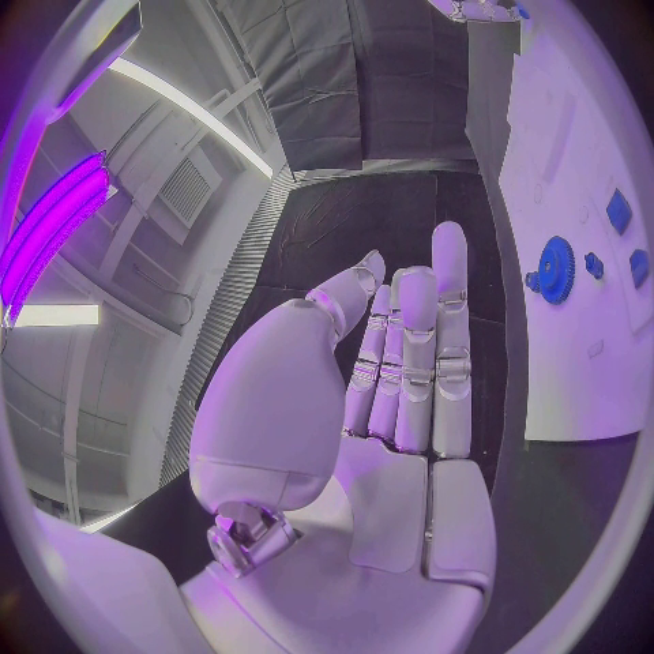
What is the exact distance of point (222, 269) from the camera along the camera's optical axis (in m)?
1.325

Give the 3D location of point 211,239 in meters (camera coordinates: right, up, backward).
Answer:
(-1.126, 0.676, -1.470)

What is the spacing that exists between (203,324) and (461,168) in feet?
6.383

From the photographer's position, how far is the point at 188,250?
1454 millimetres

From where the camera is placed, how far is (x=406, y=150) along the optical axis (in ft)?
2.939

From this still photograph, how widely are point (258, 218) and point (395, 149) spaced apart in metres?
1.138

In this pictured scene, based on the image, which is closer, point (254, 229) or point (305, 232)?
point (305, 232)

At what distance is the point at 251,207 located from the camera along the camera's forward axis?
154.5cm

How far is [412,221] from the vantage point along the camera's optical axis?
0.827 meters

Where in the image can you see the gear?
[556, 267]

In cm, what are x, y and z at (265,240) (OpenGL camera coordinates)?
(-47.1, 50.5, -122.7)

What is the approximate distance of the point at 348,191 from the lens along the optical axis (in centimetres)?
107.3

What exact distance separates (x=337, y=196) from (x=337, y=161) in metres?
0.262

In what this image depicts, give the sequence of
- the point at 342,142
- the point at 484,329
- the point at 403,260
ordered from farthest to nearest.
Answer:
the point at 342,142 > the point at 403,260 > the point at 484,329

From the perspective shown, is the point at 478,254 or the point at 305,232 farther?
the point at 305,232

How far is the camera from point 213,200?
1.546 meters

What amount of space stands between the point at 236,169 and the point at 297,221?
4.595ft

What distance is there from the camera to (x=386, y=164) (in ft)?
3.448
